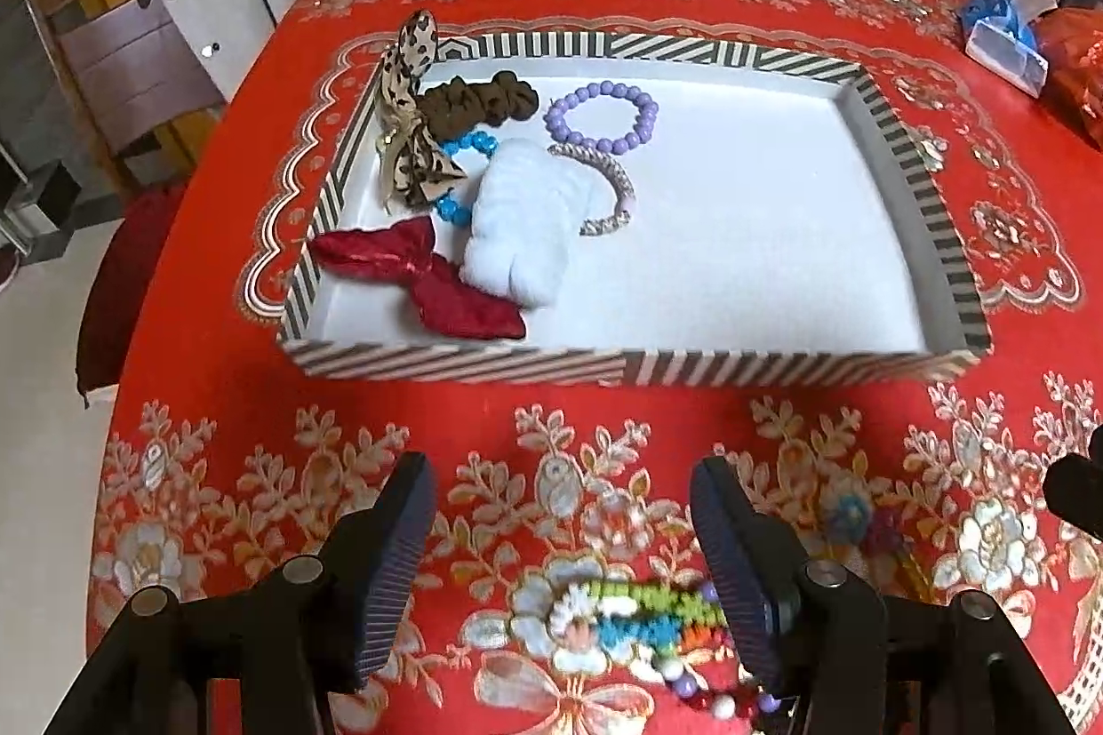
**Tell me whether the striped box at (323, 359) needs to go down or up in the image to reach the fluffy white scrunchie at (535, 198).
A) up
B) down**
A

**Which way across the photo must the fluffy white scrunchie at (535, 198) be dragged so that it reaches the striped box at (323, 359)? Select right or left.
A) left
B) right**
A

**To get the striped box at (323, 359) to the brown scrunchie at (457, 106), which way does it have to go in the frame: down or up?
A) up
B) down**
A

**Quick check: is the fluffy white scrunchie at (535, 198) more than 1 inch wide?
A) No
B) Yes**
B

